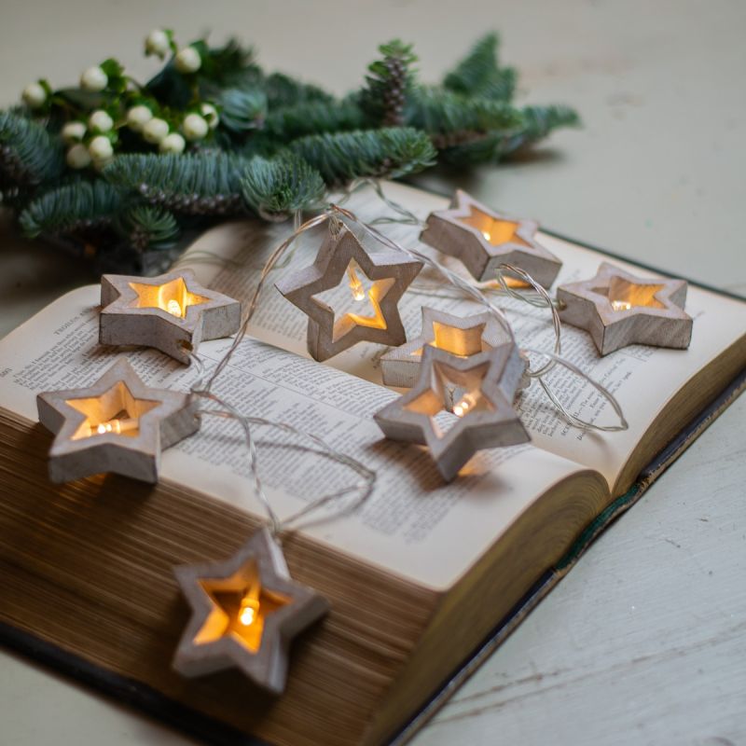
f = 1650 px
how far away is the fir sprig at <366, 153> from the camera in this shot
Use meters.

0.77 m

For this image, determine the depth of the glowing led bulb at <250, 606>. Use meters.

0.58 m

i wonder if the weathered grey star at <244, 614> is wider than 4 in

no

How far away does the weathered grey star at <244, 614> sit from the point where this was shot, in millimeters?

580 mm

